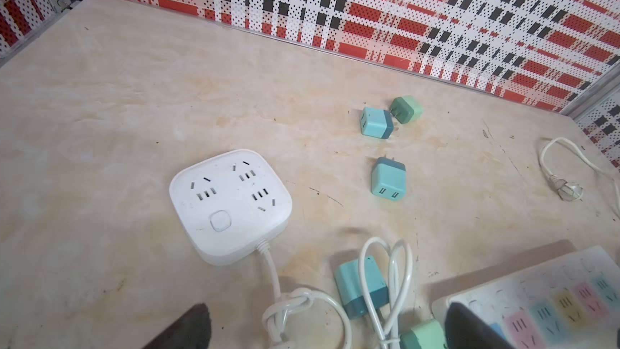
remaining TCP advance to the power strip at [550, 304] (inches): 4.6
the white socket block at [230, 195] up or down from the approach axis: down
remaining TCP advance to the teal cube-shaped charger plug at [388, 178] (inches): 8.6
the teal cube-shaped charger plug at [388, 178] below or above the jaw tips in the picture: above
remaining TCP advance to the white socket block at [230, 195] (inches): 5.7
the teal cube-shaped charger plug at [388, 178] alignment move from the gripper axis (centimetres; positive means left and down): (-8.1, 5.2)
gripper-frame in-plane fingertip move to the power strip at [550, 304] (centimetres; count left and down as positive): (-24.8, 14.7)
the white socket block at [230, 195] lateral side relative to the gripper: left
